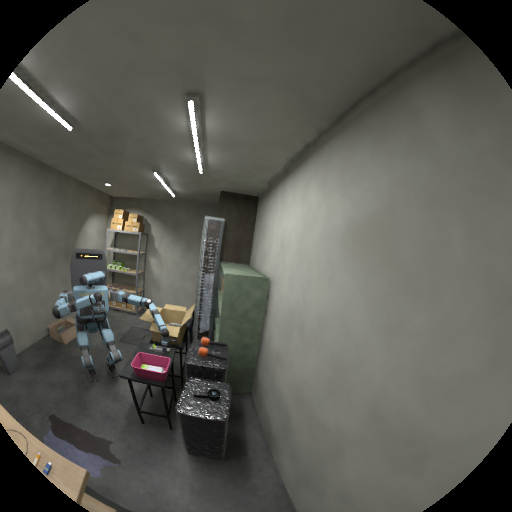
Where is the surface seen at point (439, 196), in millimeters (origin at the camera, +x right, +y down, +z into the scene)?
(533, -173, 323)

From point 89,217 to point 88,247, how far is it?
2.041 feet

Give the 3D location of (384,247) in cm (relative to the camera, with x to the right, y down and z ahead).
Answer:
(46.2, -3.1, 55.0)

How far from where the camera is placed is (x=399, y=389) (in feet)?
1.122

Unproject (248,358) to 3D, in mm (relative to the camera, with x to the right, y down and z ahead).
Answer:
(-81, 1101, 1768)

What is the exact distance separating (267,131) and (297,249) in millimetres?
886

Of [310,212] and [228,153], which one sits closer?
[310,212]

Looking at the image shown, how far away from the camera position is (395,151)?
1.553ft

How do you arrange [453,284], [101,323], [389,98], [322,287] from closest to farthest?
1. [453,284]
2. [389,98]
3. [322,287]
4. [101,323]

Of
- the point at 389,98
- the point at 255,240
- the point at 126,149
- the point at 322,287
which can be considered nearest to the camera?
the point at 389,98

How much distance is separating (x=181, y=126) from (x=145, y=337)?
3135 millimetres

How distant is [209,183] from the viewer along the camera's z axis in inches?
95.46

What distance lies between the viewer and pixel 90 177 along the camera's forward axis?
6.451 feet

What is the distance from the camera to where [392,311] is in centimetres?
47.4

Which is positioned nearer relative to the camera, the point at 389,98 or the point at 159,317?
the point at 389,98

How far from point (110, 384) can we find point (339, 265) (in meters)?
2.579

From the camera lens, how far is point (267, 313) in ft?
5.706

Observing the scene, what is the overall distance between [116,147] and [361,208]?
2136 millimetres

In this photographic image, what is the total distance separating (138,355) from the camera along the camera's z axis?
108.8 centimetres

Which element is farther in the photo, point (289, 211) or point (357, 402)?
point (289, 211)

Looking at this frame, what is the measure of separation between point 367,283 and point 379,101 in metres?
0.831

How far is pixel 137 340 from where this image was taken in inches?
94.68

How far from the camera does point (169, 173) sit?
206.9 cm
